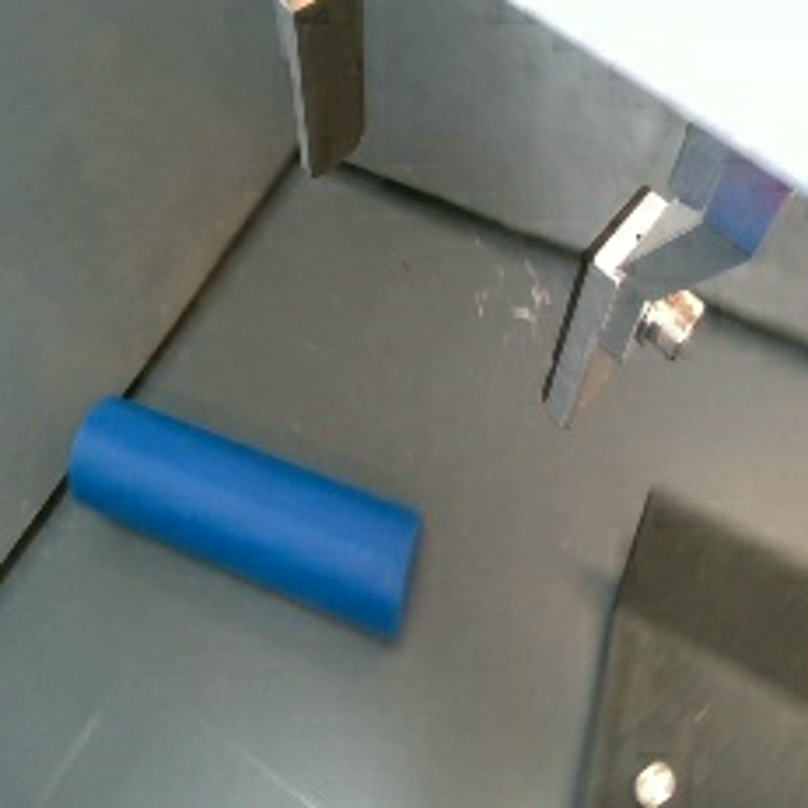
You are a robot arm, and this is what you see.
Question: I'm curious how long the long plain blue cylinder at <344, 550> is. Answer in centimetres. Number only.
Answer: 15.0

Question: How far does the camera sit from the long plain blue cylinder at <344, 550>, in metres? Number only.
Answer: 0.211

